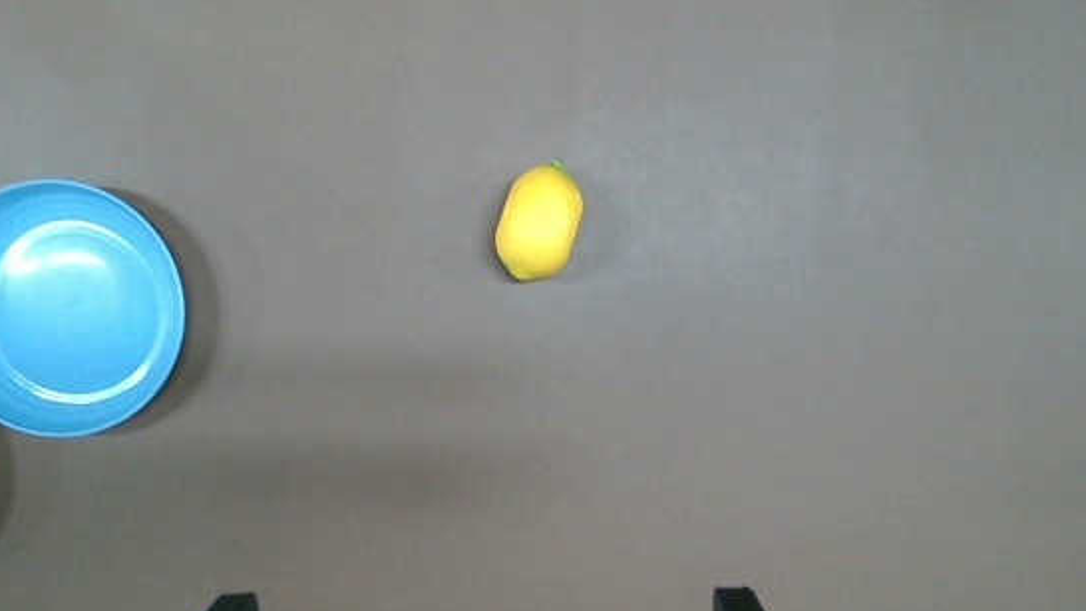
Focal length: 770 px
Suppose the lemon exactly fills one box and the blue plate seen at <54, 301> exactly fills another. Which box holds the blue plate seen at <54, 301>, the bigger box or the smaller box?
The bigger box.

If the image were mistakenly rotated a full 360 degrees, which side of centre would the blue plate seen at <54, 301> land on, right or left?
Left.

Lit by the same flash from equal distance, which of the blue plate seen at <54, 301> or the lemon would block less of the light?
The lemon.

